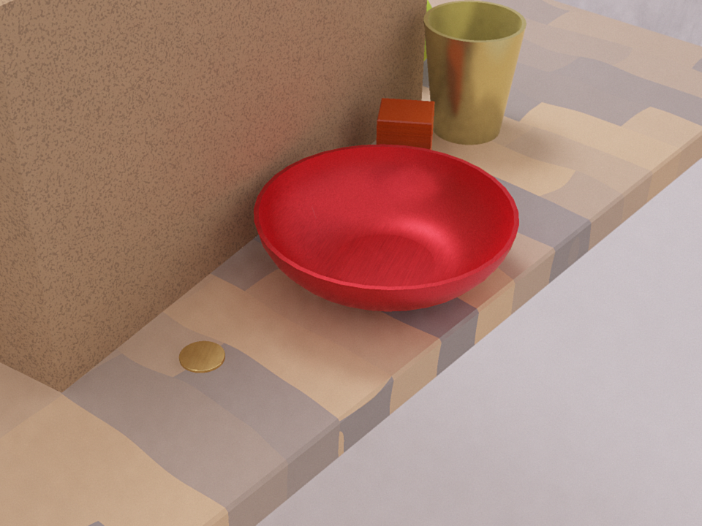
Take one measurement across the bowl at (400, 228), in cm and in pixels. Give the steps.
Real size ≈ 15.4 cm
Edge pixels: (257, 228), (518, 228)
Size in pixels = 518 − 257 = 261 px
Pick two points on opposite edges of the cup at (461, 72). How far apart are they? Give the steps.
Real size ≈ 6.2 cm
Edge pixels: (428, 72), (514, 72)
Size in pixels = 514 − 428 = 86 px
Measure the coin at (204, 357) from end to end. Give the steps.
Real size ≈ 2.5 cm
Edge pixels: (179, 357), (224, 357)
Size in pixels = 224 − 179 = 45 px
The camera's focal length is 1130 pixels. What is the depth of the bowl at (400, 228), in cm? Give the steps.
Depth = focal length × real size / size in pixels = 1130 × 15.4 / 261 = 66.7 cm
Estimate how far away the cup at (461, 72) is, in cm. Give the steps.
Depth = focal length × real size / size in pixels = 1130 × 6.2 / 86 = 81.5 cm
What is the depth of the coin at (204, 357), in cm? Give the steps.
Depth = focal length × real size / size in pixels = 1130 × 2.5 / 45 = 62.8 cm
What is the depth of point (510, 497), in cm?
167.0
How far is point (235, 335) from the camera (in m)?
0.653
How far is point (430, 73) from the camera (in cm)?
82.0
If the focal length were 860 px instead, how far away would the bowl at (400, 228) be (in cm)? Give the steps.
Depth = focal length × real size / size in pixels = 860 × 15.4 / 261 = 50.7 cm
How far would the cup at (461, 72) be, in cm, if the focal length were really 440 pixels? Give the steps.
Depth = focal length × real size / size in pixels = 440 × 6.2 / 86 = 31.7 cm
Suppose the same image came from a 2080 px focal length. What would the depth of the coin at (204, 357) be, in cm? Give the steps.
Depth = focal length × real size / size in pixels = 2080 × 2.5 / 45 = 115.6 cm
